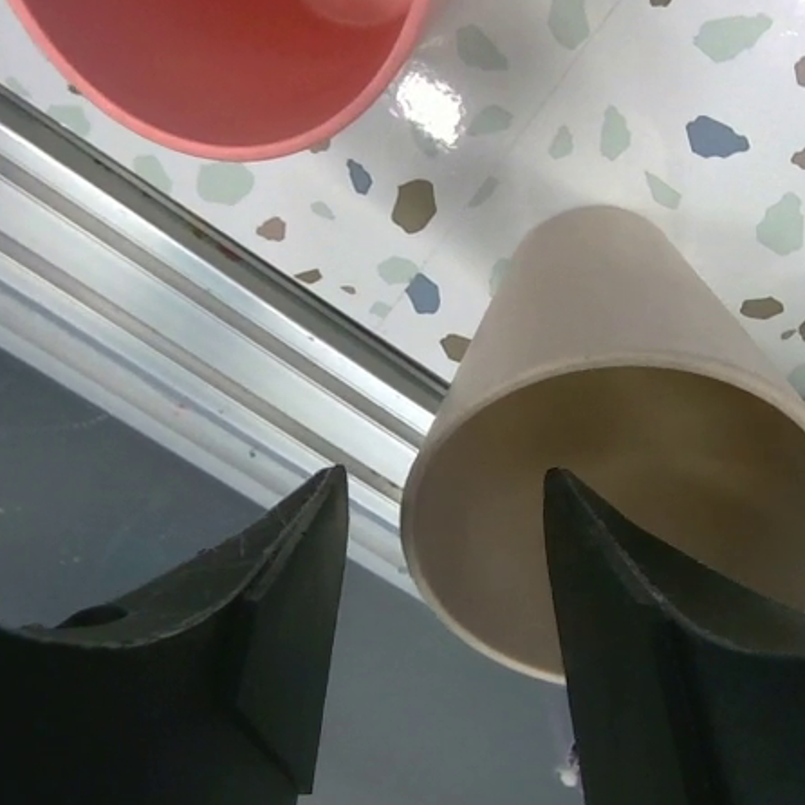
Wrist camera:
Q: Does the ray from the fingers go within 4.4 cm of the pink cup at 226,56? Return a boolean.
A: False
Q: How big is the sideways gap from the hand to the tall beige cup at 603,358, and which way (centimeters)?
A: 2.6 to the right
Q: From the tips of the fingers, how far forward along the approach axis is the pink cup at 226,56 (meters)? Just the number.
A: 0.070
